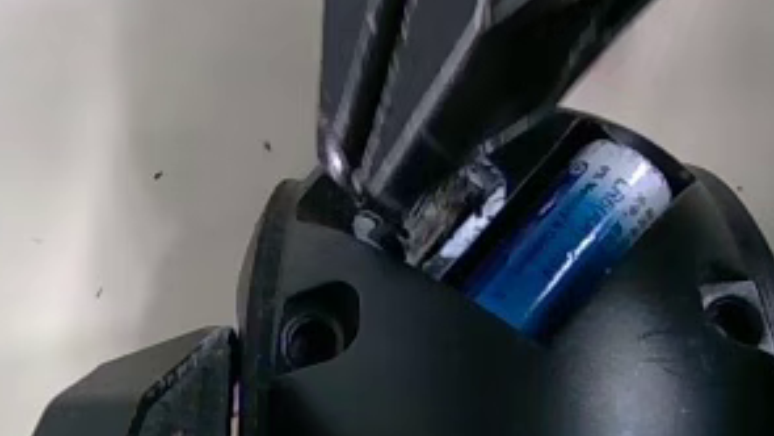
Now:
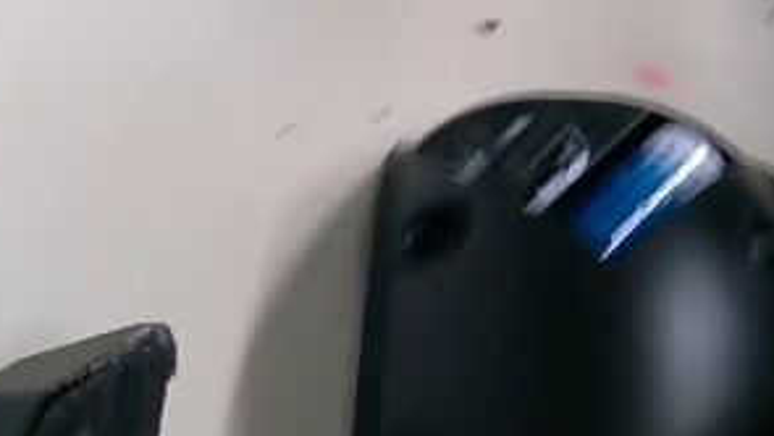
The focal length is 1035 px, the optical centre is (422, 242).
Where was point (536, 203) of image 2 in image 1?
moved
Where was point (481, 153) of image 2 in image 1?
moved
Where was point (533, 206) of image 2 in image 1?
moved
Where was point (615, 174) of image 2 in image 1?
moved
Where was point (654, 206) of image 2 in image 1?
moved
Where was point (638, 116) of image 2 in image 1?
moved
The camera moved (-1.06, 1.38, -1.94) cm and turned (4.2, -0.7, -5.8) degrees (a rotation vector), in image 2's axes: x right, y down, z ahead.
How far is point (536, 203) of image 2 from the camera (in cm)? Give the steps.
In image 1: it moved, so can't triangulate
Depth ≈ 12.9 cm
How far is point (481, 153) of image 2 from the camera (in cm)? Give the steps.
In image 1: it moved, so can't triangulate
Depth ≈ 13.3 cm
